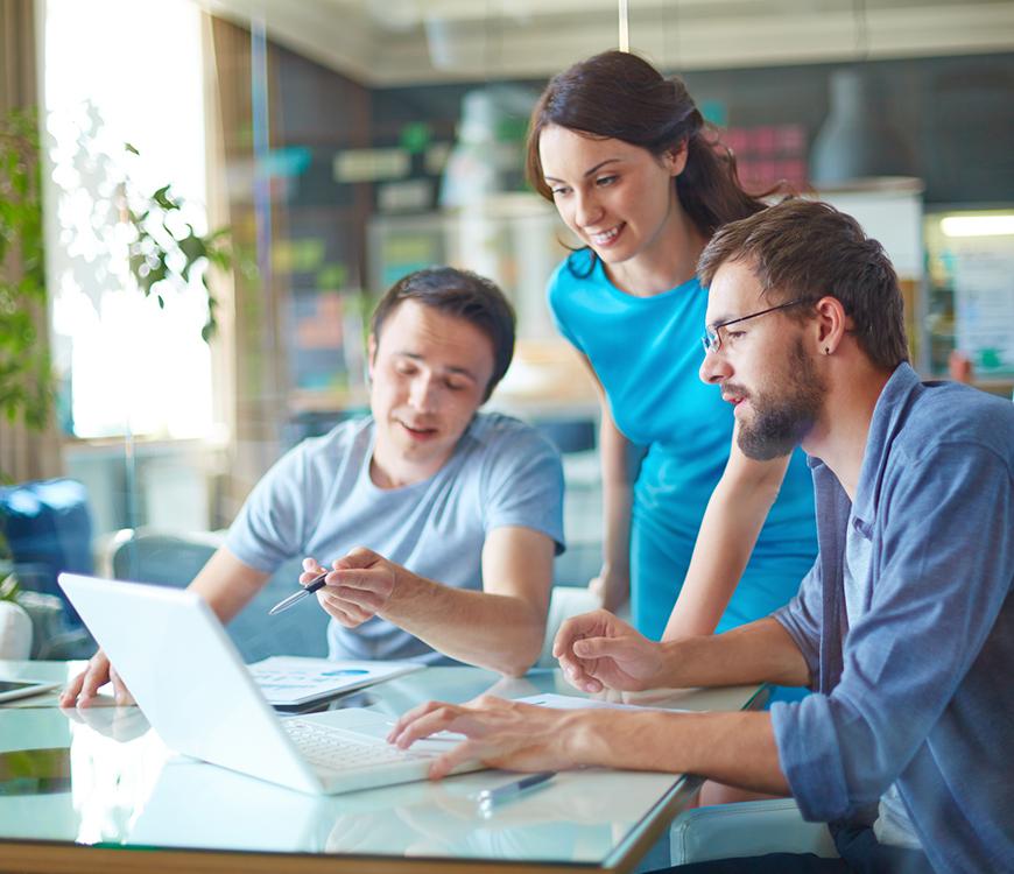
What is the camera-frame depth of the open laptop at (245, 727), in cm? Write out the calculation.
Opposite edges: (59, 581), (426, 778)
True size across the line of sight: about 37.2 cm
Size in pixels = sqrt((426 - 59)^2 + (778 - 581)^2) = 417 px
Focal length: about 1330 px
Distance from the camera = focal length * true size / size in pixels = 1330 * 37.2 / 417 = 118.6 cm
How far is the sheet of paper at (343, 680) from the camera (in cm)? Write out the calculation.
Opposite edges: (251, 676), (423, 667)
True size across the line of sight: about 22.2 cm
Size in pixels = sqrt((423 - 251)^2 + (676 - 667)^2) = 172 px
Distance from the camera = focal length * true size / size in pixels = 1330 * 22.2 / 172 = 171.7 cm
